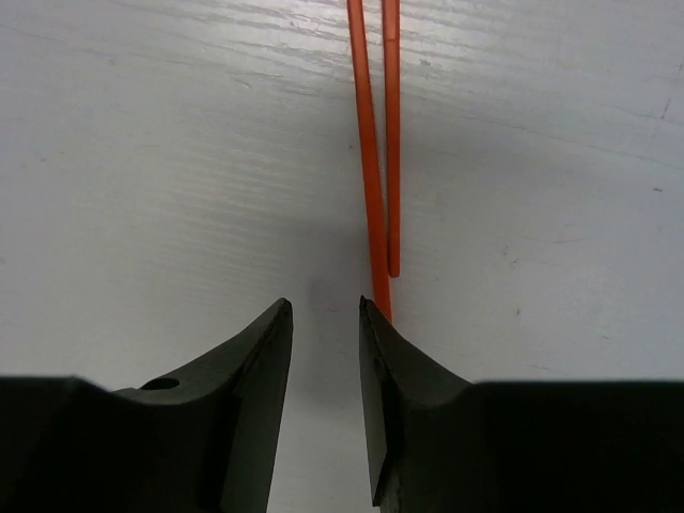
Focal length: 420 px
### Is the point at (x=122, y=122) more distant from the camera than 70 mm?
yes

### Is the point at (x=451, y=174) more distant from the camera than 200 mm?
no

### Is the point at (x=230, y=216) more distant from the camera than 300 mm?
no

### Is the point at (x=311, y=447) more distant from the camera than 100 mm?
yes

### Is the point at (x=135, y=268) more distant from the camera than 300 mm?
no

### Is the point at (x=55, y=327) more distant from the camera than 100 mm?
yes

